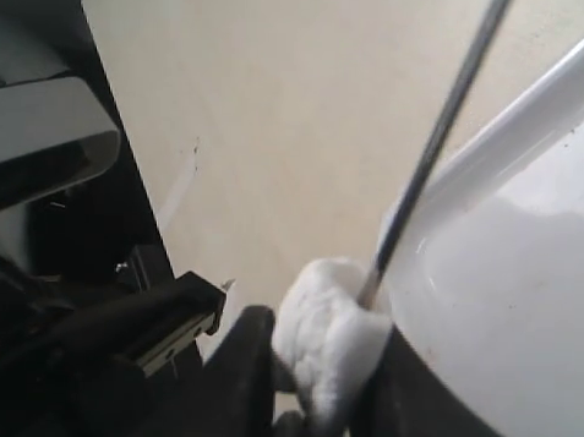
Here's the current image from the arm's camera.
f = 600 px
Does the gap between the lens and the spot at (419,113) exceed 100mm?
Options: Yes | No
Yes
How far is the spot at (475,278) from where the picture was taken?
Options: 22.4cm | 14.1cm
22.4cm
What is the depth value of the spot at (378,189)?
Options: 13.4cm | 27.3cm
27.3cm
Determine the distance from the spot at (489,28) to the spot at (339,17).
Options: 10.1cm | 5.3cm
10.1cm
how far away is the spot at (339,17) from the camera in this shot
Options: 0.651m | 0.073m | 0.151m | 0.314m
0.314m
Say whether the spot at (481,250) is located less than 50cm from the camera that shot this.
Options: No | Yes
Yes
